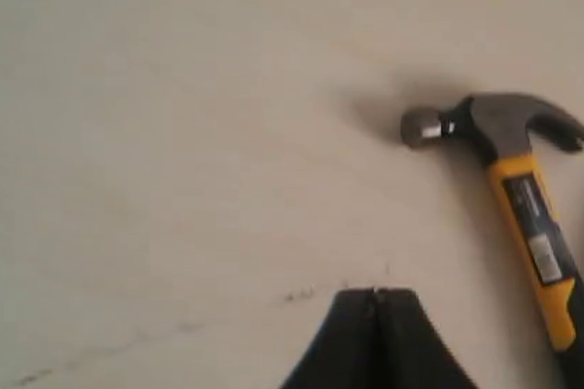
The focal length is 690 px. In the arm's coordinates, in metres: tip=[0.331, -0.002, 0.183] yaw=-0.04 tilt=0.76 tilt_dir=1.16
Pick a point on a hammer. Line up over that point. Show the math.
Hammer: pixel (496, 123)
Spot straight below the gripper: (220, 374)
Offset right in the image ≈ 0.133 m
Offset up in the image ≈ 0.129 m
Image right, in the arm's axes = (cos(yaw), sin(yaw)) = (cos(-0.04), sin(-0.04)) = (0.999, -0.040)
Image up, in the arm's axes = (-sin(yaw), cos(yaw)) = (0.040, 0.999)
Move = offset right * image right + offset up * image up = 0.133 * (0.999, -0.040) + 0.129 * (0.040, 0.999) = (0.138, 0.124) m
Goal = tip + move = (0.331, -0.002) + (0.138, 0.124) = (0.469, 0.122) m
Length of the move = sqrt(0.138^2 + 0.124^2) = 0.186 m
Lined up to begin with (within 0.02 m)? 0.186 >= 0.02, so no
